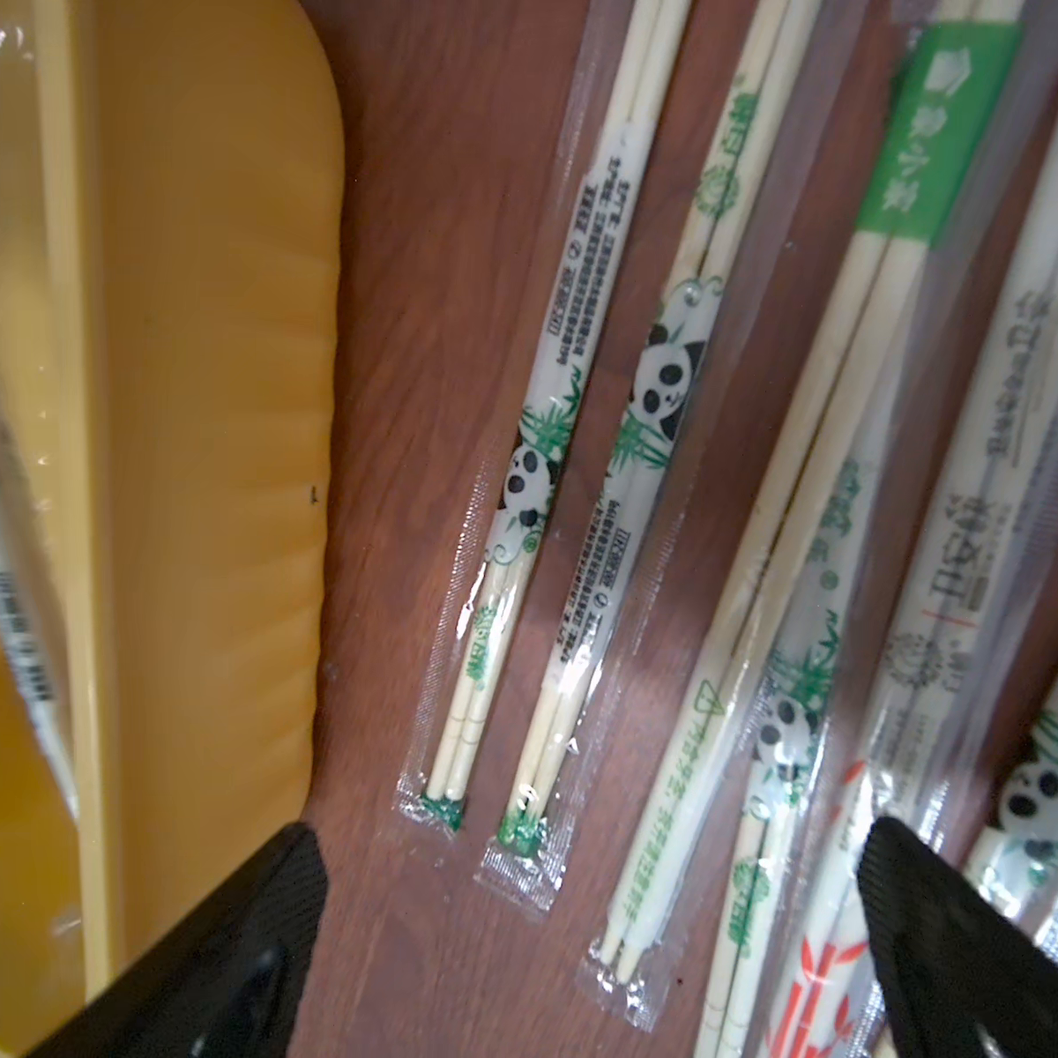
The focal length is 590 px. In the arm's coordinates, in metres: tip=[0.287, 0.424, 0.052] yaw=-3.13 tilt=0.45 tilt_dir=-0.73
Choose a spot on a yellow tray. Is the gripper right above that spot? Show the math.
Yellow tray: pixel (138, 163)
Going straight down, the gripper lands at: (661, 746)
Gap right in the image ≈ -0.069 m
Gap up in the image ≈ 0.100 m
Image right, in the arm's axes = (cos(yaw), sin(yaw)) = (cos(-3.13), sin(-3.13)) = (-1.000, -0.012)
Image up, in the arm's axes = (-sin(yaw), cos(yaw)) = (0.012, -1.000)
Move = gap right * image right + gap up * image up = -0.069 * (-1.000, -0.012) + 0.100 * (0.012, -1.000) = (0.070, -0.099) m
Goal = tip + move = (0.287, 0.424) + (0.070, -0.099) = (0.357, 0.325) m
Length of the move = sqrt(0.070^2 + (-0.099)^2) = 0.121 m
Lined up (within 0.02 m)? 0.121 >= 0.02, so no
